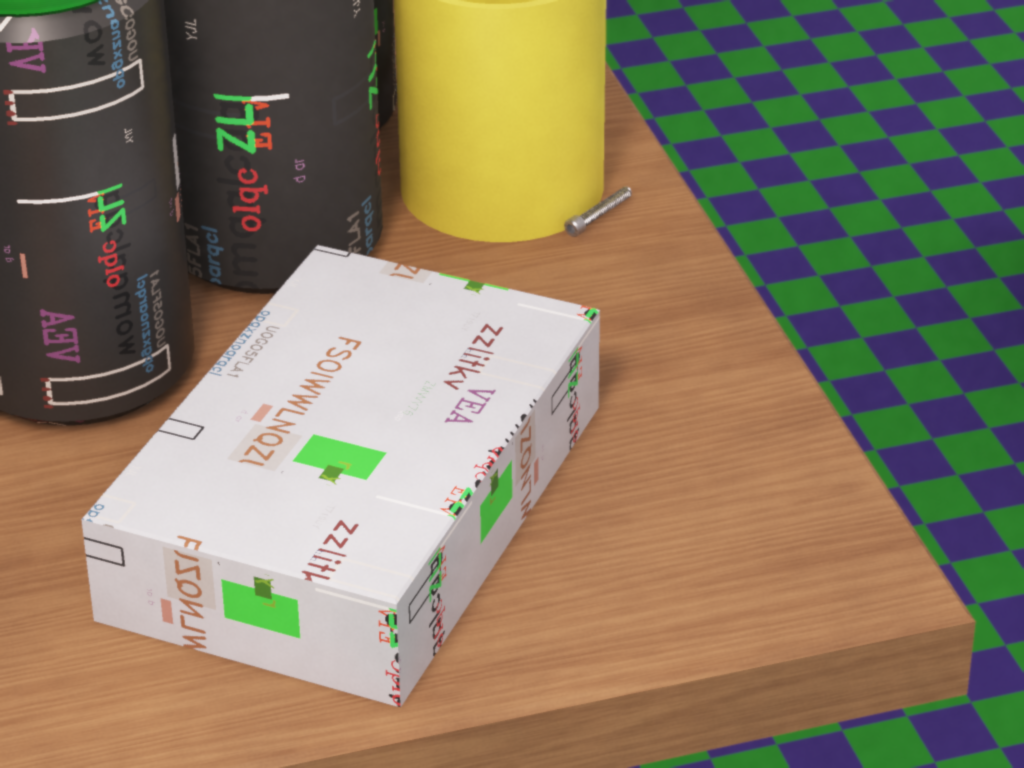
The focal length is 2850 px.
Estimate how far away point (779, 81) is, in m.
2.847
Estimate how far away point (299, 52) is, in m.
0.831
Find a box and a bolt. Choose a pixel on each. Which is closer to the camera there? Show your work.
Box: at (346, 473), depth: about 75.1 cm
Bolt: at (595, 212), depth: about 91.2 cm
Compare the depths: 75.1 < 91.2
Closer to the camera: box
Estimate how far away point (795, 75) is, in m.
2.856
